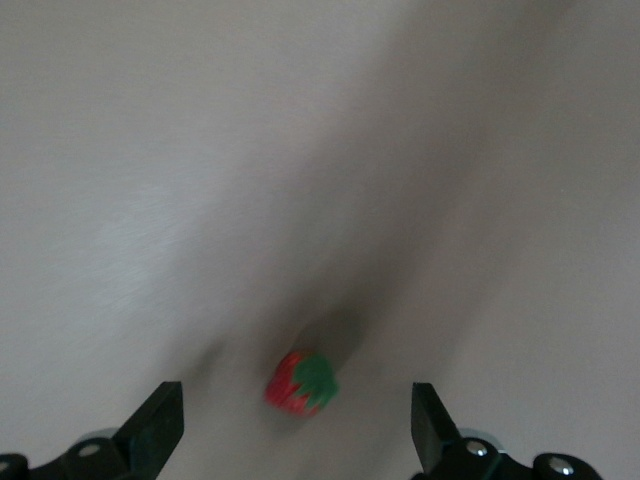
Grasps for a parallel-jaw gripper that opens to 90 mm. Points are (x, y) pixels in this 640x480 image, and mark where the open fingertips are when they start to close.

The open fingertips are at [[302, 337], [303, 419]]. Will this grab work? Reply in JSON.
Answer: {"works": true}

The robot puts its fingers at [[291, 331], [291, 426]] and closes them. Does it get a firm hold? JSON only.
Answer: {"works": true}

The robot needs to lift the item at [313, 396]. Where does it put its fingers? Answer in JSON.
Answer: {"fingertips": [[300, 423], [303, 332]]}

